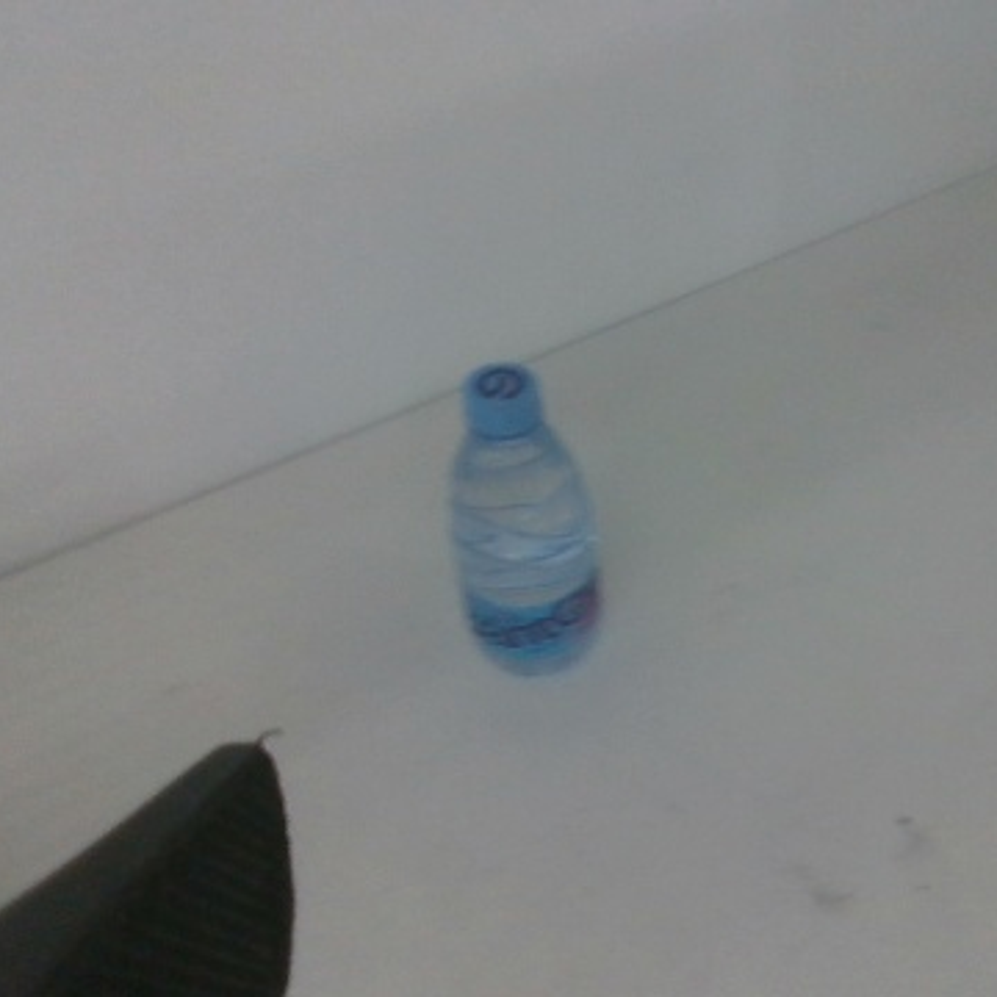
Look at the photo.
How far do the fingertips need to slide left or right to match up with the bottle? (Unit: centimeters) Reply in plain English. Answer: Estimate: 4.7 cm to the left.
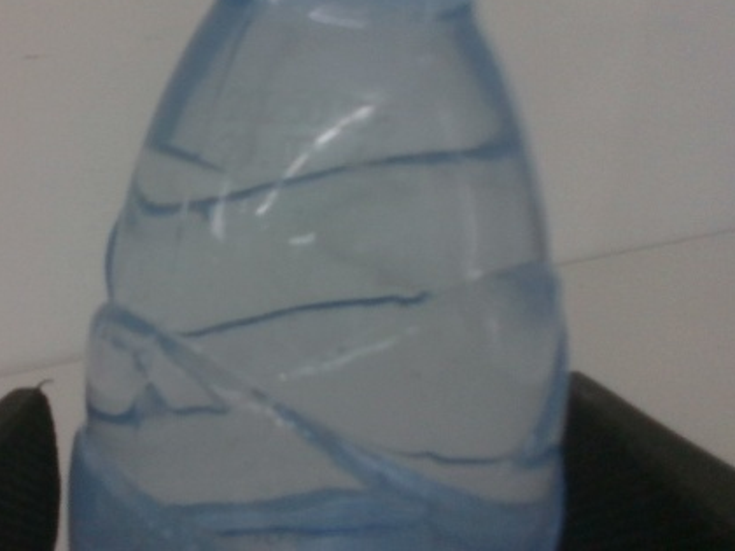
How far do the fingertips need to slide left or right to match up with the bottle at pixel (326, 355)? (Unit: centimeters) Reply in plain English. Answer: Estimate: 1.6 cm to the right.
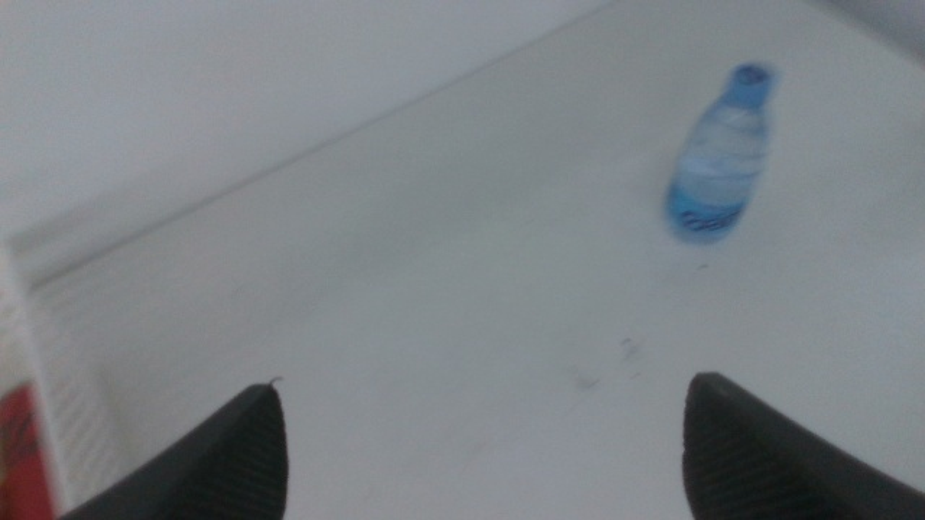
How far do the fingertips need to slide left or right to match up with the bottle? (Unit: centimeters) Reply in plain English. Answer: Estimate: 19.1 cm to the right.
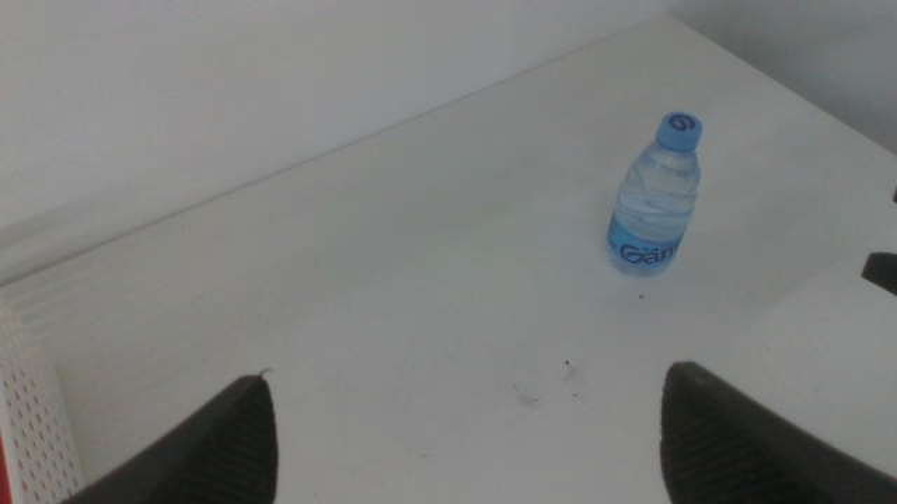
How far do the fingertips need to slide left or right to match up with the bottle? (Unit: centimeters) Reply in plain English. Answer: Estimate: 16.4 cm to the right.
